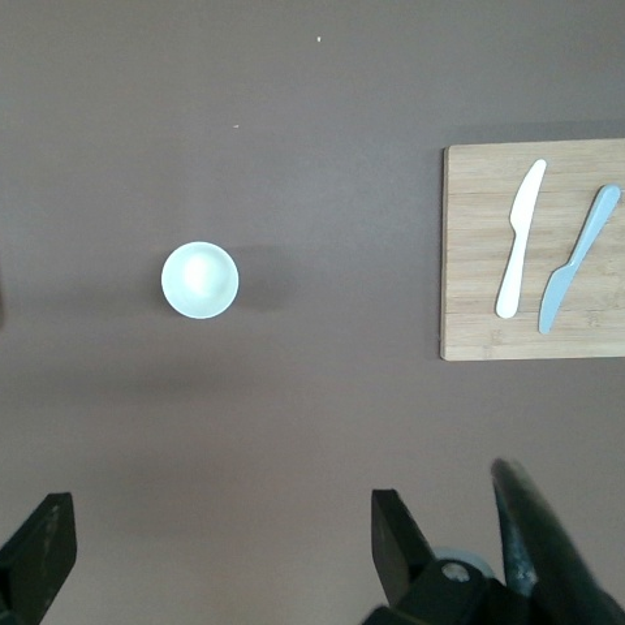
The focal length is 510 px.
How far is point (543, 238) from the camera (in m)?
0.548
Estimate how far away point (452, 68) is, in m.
0.537
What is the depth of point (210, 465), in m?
0.611
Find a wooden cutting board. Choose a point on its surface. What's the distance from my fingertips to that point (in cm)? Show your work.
Where the fingertips would meet: pixel (222, 498), depth: about 16.4 cm
Wooden cutting board: pixel (554, 249), depth: about 54.9 cm
Forward = object depth - fingertip depth = 54.9 - 16.4 = 38.5 cm
Right of the fingertips: about 33.8 cm
Down from the fingertips: about -13.1 cm
Straight-line distance = sqrt(forward^2 + right^2 + down^2) = sqrt(38.5^2 + 33.8^2 + (-13.1)^2) = 52.9 cm
